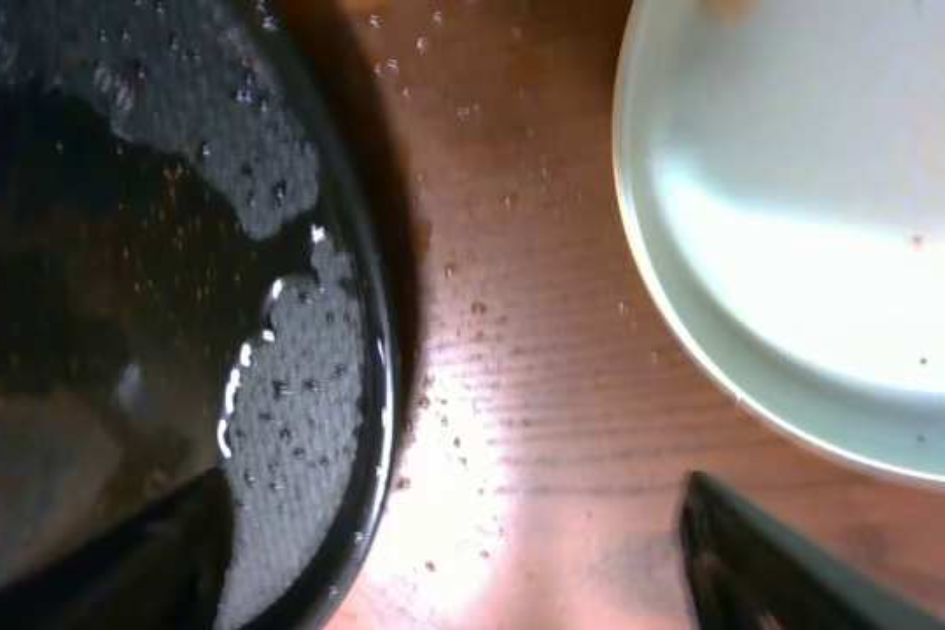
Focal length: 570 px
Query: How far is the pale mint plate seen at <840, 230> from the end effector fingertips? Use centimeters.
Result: 13.7
